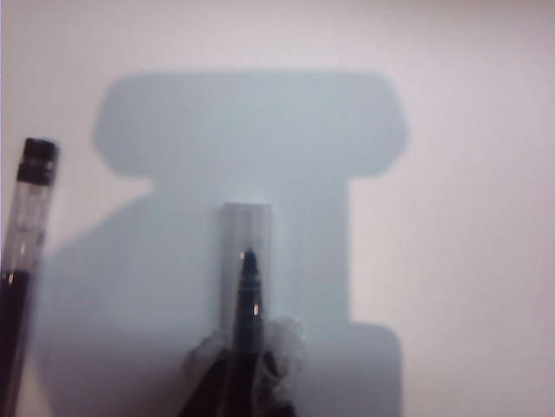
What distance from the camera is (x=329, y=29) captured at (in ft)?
0.323

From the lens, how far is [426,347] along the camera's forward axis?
98 millimetres

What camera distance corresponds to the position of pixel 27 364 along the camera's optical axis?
0.334 feet

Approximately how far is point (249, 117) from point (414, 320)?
0.213 feet

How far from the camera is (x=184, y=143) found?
10.0 cm

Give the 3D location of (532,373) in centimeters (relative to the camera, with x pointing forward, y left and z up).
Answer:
(9.7, -6.1, -4.1)

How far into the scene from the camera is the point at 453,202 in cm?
9.7

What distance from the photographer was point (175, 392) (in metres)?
0.098

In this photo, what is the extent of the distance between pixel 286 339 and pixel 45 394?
65mm

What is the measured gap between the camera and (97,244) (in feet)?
0.333

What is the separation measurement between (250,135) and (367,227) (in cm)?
3.7

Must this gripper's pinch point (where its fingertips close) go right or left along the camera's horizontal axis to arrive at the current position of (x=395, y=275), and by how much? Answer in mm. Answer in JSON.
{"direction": "right", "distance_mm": 37}

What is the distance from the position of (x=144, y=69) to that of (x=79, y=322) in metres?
0.067

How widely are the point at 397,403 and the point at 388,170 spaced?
2.26 inches

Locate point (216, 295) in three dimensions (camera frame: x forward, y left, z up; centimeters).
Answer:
(9.7, 1.6, -2.2)

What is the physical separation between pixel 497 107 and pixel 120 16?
0.318 ft

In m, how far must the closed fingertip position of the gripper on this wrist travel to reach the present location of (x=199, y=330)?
0.014

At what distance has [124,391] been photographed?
0.101 metres

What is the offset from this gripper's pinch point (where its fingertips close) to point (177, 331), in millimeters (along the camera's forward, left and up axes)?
(3, 17, 6)

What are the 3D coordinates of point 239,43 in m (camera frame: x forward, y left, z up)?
(0.100, 0.011, 0.041)

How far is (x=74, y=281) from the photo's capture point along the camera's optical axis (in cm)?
10.2
